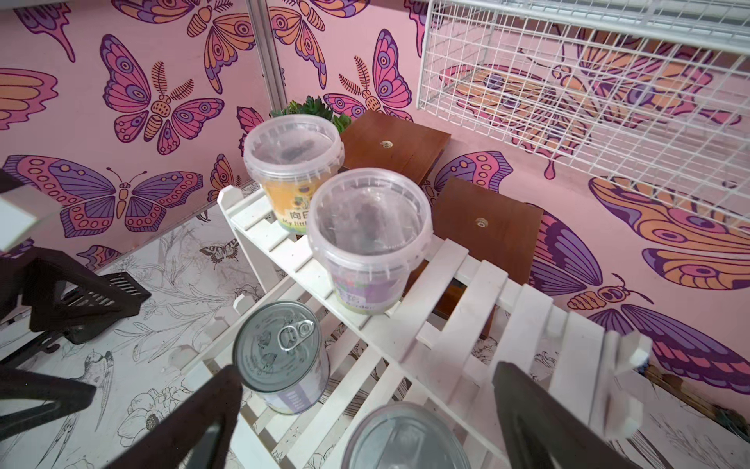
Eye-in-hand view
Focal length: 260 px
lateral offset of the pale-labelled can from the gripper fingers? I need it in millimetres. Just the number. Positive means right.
-76
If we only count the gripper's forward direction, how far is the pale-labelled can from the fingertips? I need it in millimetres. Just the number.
92
